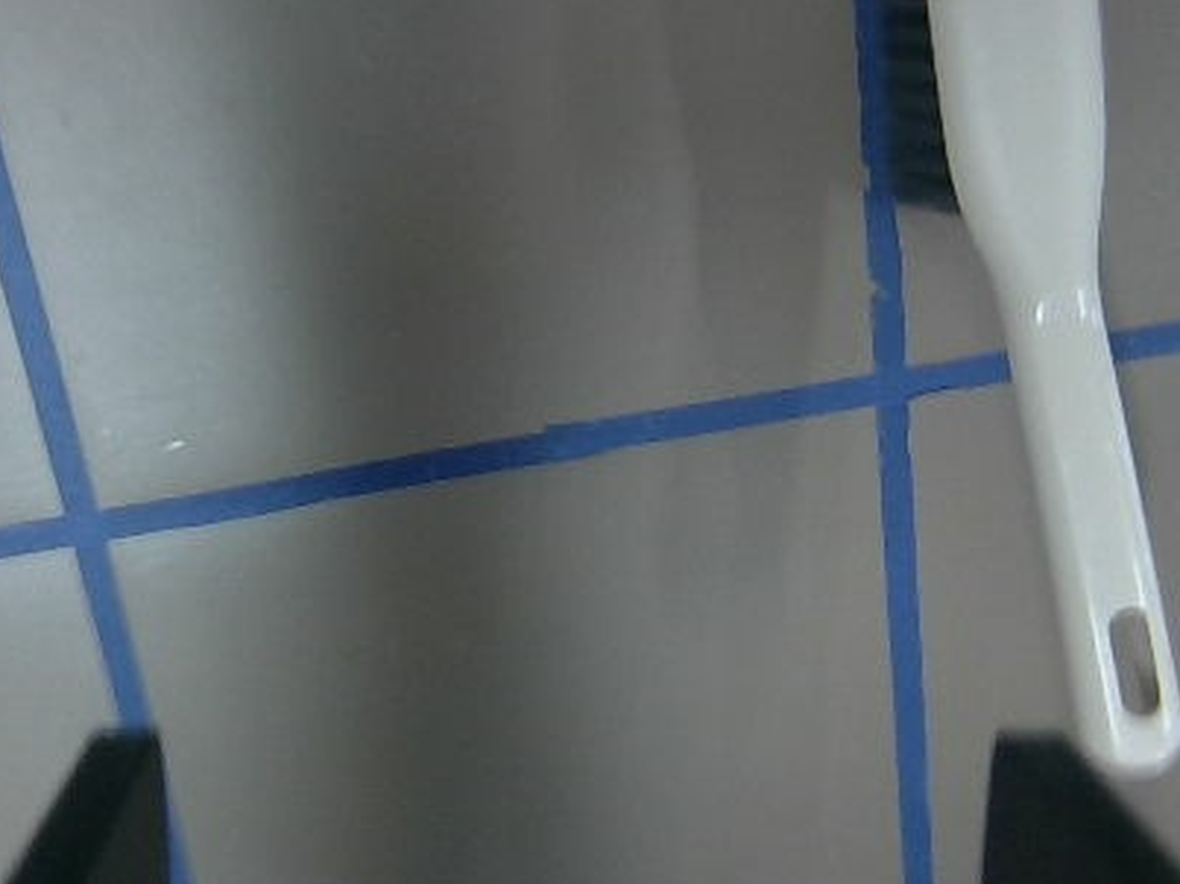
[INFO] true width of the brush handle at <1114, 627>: 2.3 cm
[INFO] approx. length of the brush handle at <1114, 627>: 12.2 cm
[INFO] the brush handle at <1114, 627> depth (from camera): 33.9 cm
